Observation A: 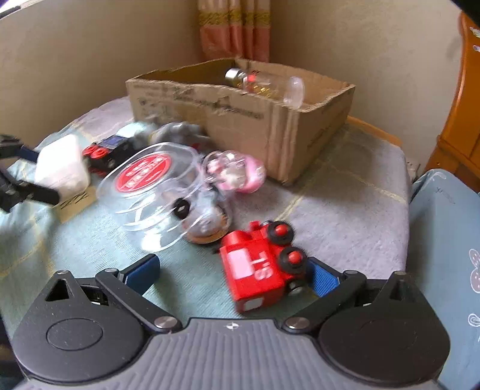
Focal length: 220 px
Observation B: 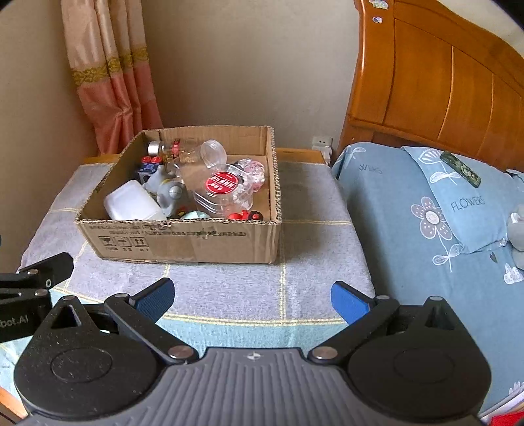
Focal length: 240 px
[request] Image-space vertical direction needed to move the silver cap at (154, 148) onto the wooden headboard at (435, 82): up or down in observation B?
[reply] up
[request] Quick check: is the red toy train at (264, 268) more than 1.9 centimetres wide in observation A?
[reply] yes
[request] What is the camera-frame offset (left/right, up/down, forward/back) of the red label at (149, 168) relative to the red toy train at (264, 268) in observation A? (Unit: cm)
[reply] left 7.7 centimetres, then up 6.2 centimetres, then forward 3.1 centimetres
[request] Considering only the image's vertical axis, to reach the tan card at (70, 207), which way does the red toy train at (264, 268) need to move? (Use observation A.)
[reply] up
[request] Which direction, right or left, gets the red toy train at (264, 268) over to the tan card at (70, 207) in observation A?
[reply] left
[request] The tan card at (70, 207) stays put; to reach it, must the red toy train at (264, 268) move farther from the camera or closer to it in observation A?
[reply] farther
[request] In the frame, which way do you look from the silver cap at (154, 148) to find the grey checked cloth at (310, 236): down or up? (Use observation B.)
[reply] down
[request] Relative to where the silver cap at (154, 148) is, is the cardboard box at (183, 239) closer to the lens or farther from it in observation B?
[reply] closer
